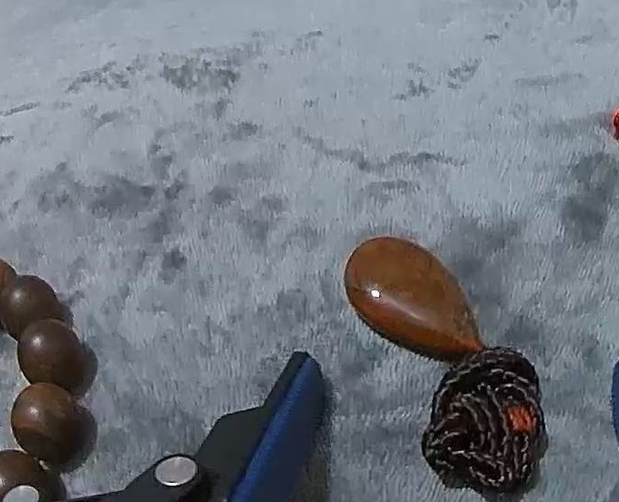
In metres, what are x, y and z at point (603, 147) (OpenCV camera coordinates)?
(0.091, -0.033, 0.157)

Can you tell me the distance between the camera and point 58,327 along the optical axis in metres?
0.138

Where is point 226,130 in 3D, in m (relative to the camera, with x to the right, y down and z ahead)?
(-0.030, -0.041, 0.194)

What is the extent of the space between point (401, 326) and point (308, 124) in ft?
0.287

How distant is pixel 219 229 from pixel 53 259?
2.30 inches

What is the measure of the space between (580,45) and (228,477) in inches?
7.90

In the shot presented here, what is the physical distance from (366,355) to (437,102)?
98mm

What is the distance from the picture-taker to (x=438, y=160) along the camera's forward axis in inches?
6.57

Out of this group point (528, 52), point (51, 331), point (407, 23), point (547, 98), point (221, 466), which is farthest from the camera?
point (407, 23)

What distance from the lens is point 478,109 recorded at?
7.06 inches

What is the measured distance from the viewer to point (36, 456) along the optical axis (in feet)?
0.393

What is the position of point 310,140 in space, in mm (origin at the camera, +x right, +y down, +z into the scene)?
(0, -36, 183)

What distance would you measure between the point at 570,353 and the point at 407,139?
0.086 meters

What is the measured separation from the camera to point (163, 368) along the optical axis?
0.139m

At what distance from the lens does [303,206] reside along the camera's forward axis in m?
0.166

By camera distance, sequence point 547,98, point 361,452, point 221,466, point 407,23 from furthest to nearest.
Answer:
point 407,23, point 547,98, point 361,452, point 221,466

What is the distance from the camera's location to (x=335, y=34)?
22.8 centimetres

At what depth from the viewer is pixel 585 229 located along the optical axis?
142 millimetres

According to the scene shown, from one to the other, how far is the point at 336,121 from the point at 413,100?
0.028 m

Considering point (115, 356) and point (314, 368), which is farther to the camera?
point (115, 356)

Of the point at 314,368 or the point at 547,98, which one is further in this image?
the point at 547,98

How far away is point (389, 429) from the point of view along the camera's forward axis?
118mm

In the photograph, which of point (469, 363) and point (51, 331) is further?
point (51, 331)
